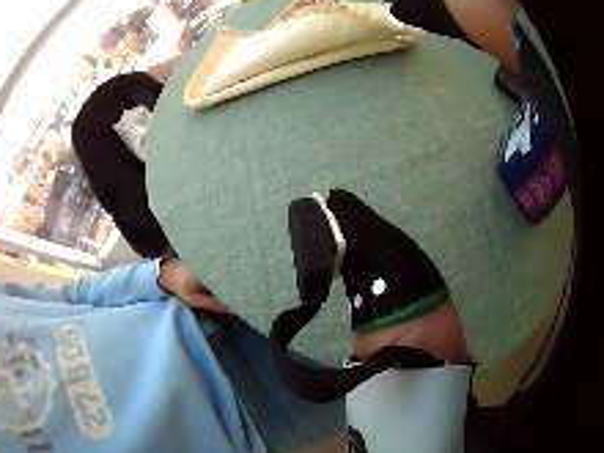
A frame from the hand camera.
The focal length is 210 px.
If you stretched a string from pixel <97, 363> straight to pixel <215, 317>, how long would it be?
6.7 in.
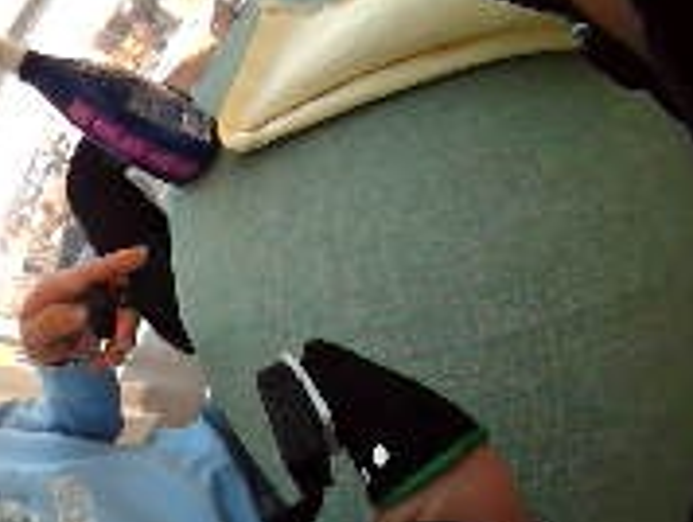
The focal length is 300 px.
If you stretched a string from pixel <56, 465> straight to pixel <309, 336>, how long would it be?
12.8 in.
